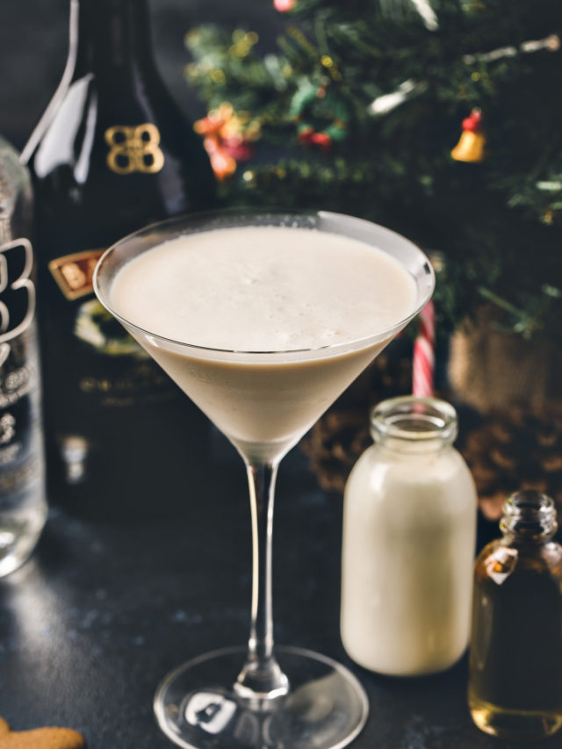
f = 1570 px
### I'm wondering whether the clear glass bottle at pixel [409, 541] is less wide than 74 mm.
Yes

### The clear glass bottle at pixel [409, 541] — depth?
562 mm

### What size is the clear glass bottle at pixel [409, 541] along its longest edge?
100 mm

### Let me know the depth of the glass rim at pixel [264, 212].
578 mm

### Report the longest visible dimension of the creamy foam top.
102 mm

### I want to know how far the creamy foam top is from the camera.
528 mm

